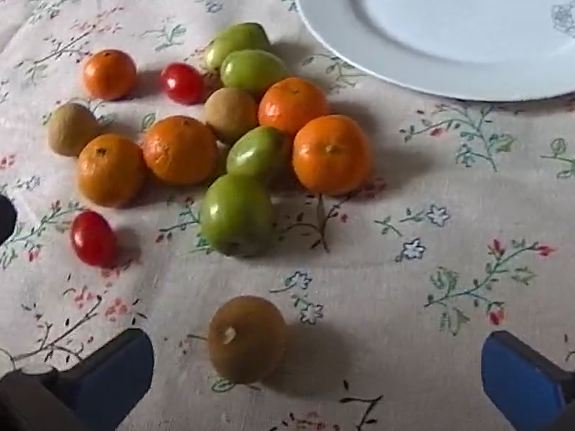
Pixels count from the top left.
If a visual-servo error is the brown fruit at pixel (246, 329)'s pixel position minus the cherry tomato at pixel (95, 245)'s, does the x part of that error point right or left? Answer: Right.
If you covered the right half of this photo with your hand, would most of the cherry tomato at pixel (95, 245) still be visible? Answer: Yes.
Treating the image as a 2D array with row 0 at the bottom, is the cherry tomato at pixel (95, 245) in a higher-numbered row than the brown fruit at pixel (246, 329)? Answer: Yes.
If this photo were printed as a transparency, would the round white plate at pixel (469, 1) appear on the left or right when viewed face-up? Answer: Right.
